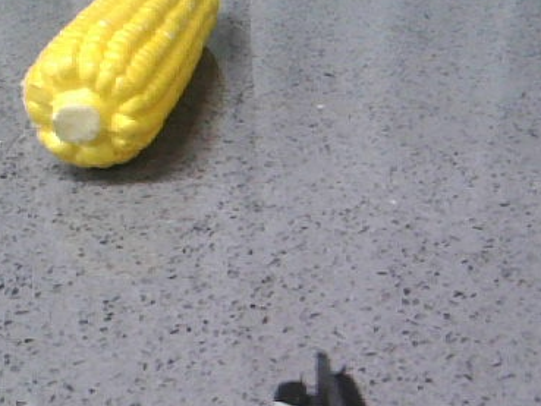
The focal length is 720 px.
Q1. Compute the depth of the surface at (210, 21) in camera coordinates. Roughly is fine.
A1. It's roughly 35 cm from the lens.

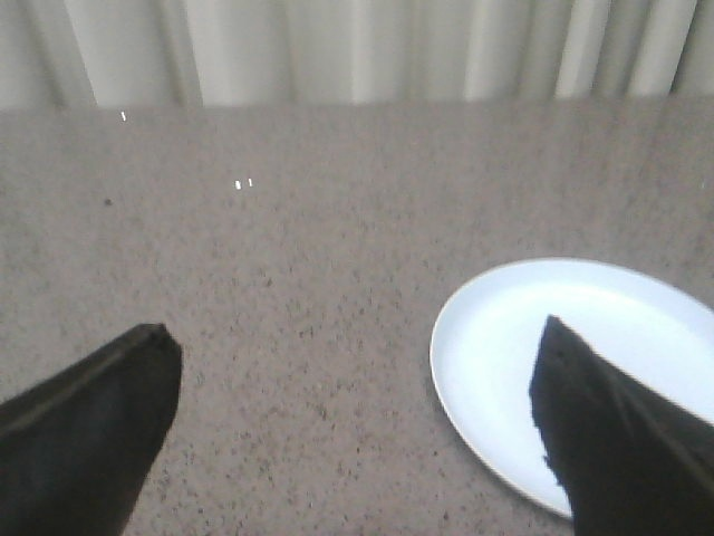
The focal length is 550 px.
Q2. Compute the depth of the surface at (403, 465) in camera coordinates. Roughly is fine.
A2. It's roughly 29 cm from the lens.

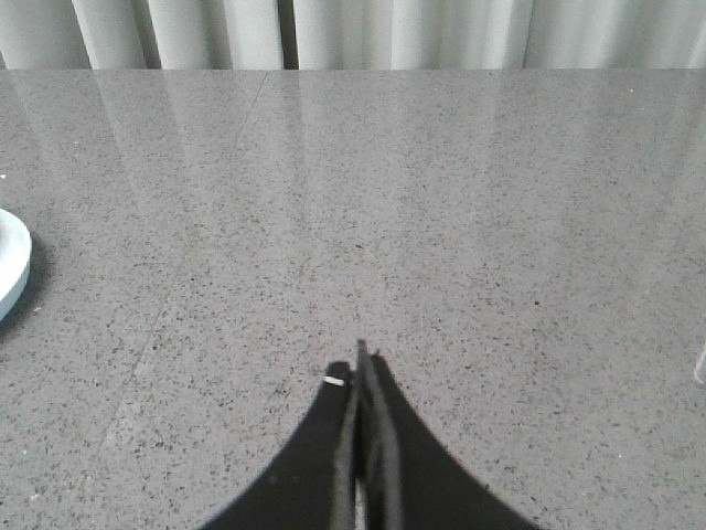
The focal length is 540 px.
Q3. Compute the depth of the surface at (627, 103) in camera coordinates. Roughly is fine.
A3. It's roughly 59 cm from the lens.

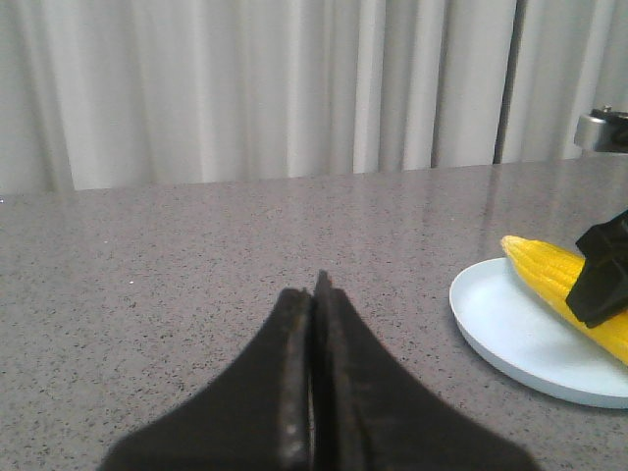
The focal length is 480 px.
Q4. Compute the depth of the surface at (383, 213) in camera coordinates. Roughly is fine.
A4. It's roughly 63 cm from the lens.

